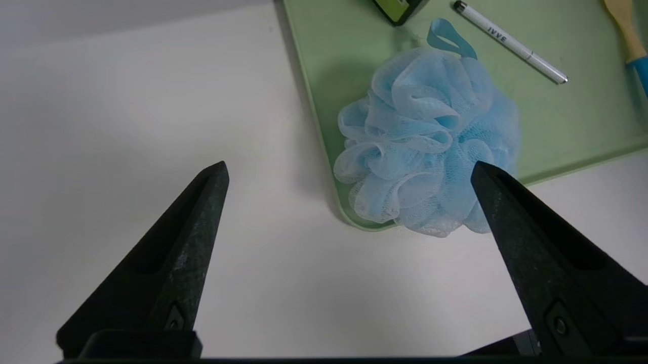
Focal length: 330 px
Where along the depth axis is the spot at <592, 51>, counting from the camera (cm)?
about 34.1 cm
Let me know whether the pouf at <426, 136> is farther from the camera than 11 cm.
yes
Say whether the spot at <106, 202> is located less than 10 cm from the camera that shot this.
no
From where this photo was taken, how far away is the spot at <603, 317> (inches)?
about 2.4 in
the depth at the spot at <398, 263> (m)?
about 0.308 m
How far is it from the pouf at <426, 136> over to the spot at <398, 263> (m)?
about 0.150 m
